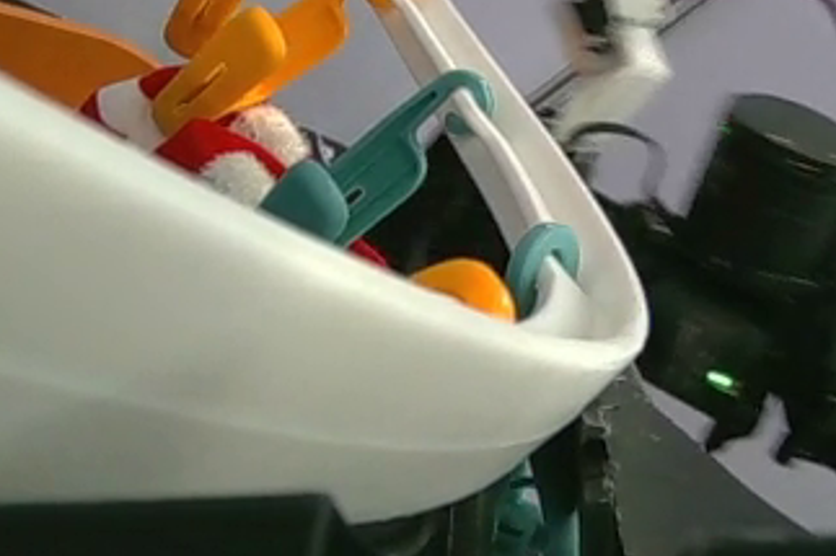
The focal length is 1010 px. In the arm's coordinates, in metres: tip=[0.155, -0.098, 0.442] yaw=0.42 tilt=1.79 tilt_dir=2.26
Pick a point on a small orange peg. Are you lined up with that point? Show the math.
Small orange peg: pixel (226, 76)
Going straight down, the gripper lands at: (542, 344)
Error right in the picture: about -0.052 m
Error up in the picture: about 0.073 m
Picture right, in the arm's axes = (cos(yaw), sin(yaw)) = (cos(0.42), sin(0.42)) = (0.913, 0.408)
Picture up, in the arm's axes = (-sin(yaw), cos(yaw)) = (-0.408, 0.913)
Move = error right * picture right + error up * picture up = -0.052 * (0.913, 0.408) + 0.073 * (-0.408, 0.913) = (-0.077, 0.045) m
New position = tip + move = (0.155, -0.098) + (-0.077, 0.045) = (0.078, -0.053) m
Distance to move = sqrt((-0.077)^2 + 0.045^2) = 0.089 m
Lined up (within 0.02 m)? 0.089 >= 0.02, so no
